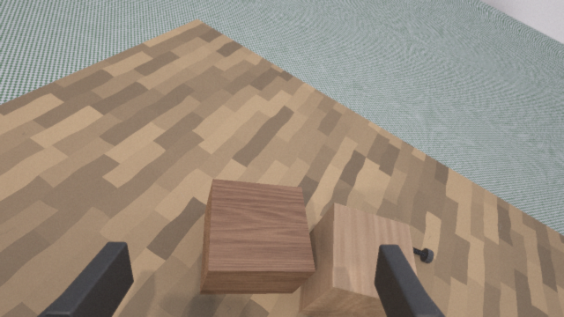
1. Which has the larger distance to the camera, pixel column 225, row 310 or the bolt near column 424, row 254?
The bolt near column 424, row 254.
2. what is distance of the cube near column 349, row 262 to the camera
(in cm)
About 18.2 cm.
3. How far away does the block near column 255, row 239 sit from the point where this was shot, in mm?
About 187 mm.
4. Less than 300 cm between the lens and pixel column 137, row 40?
Yes.
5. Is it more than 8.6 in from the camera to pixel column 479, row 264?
Yes.
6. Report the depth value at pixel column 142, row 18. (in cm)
About 140.0 cm.
